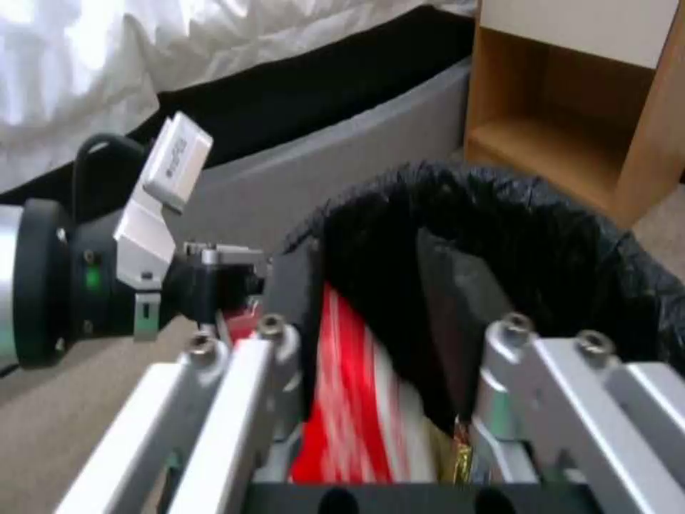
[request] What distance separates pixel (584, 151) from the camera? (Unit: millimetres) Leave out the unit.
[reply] 840
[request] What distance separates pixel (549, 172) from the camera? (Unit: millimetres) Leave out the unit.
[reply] 804
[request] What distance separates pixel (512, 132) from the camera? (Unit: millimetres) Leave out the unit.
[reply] 935
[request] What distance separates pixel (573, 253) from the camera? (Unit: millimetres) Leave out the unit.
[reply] 183
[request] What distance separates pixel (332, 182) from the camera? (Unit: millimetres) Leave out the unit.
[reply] 795
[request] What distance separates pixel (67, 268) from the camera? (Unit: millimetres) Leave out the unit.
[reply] 185
